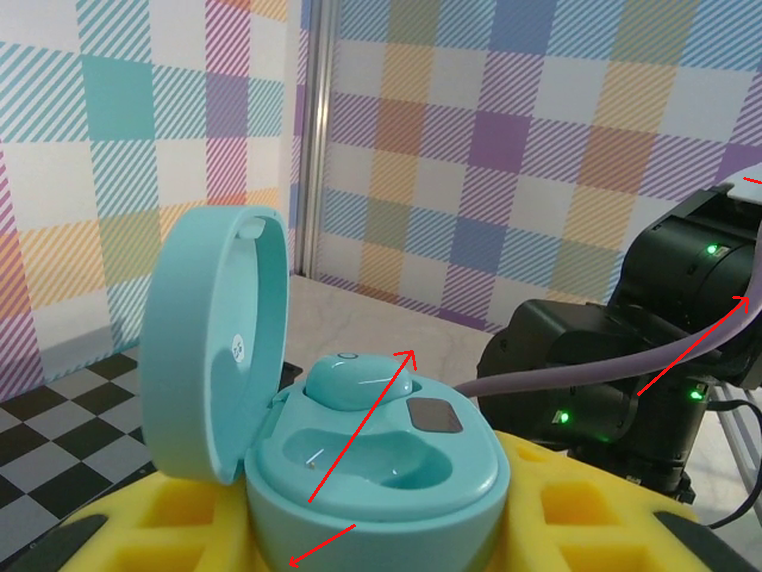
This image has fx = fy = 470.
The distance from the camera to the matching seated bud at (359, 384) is 9 cm.
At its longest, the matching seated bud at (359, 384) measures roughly 2 cm.
